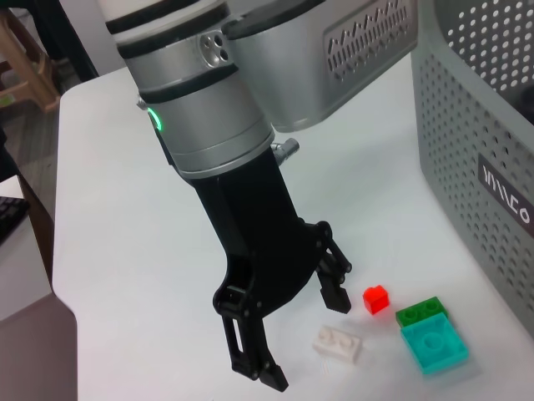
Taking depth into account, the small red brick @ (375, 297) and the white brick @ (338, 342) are 0.042 m apart.
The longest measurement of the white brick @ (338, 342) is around 0.033 m.
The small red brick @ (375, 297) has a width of 0.018 m.
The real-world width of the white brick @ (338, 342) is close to 0.019 m.
